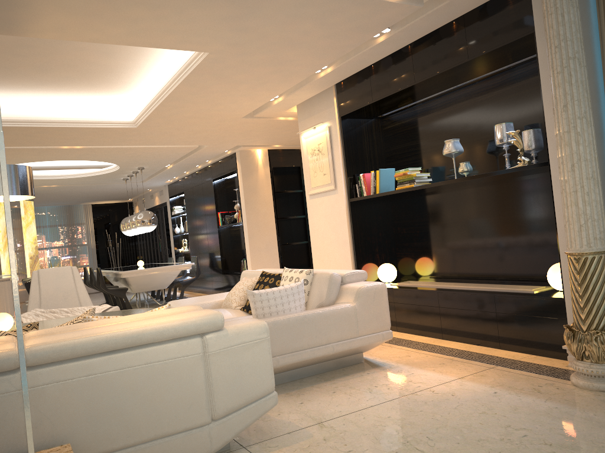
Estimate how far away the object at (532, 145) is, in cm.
416.1
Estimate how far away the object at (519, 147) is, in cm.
400.1
